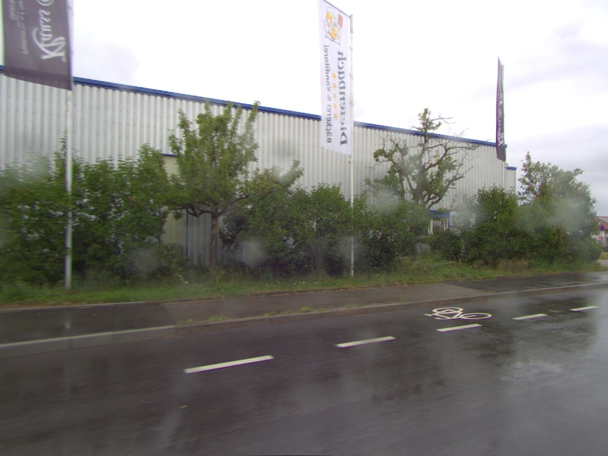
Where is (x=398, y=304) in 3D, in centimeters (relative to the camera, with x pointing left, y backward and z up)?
(-191, -766, -149)

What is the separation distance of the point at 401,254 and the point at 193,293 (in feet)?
25.8

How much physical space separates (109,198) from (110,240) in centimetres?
94

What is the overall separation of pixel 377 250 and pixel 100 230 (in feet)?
25.3

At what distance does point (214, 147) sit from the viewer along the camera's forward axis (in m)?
10.1

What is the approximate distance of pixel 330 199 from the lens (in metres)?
10.2

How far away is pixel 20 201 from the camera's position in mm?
8441

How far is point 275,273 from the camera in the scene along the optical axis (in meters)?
10.8

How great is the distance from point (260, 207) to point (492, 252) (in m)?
10.8

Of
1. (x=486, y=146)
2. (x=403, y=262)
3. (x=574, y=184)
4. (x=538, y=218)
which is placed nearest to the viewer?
(x=403, y=262)

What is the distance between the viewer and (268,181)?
9.61 metres

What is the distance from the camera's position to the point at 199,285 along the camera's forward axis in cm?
875

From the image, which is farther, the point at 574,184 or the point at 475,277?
the point at 574,184

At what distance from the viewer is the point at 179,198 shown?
8.92m

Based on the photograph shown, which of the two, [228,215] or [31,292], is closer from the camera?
[31,292]

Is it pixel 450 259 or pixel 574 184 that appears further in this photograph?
pixel 574 184

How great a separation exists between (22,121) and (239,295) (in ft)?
27.7

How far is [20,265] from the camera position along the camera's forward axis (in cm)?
730

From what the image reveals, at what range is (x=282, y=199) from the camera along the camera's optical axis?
9.54 m

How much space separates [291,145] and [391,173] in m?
3.95

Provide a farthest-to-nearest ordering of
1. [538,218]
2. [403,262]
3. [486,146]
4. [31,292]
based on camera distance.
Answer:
[486,146] > [538,218] > [403,262] > [31,292]

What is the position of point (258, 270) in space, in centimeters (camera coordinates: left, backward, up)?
(138, -1115, -122)

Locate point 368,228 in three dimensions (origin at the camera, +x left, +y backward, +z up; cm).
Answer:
(-222, -1293, -2)
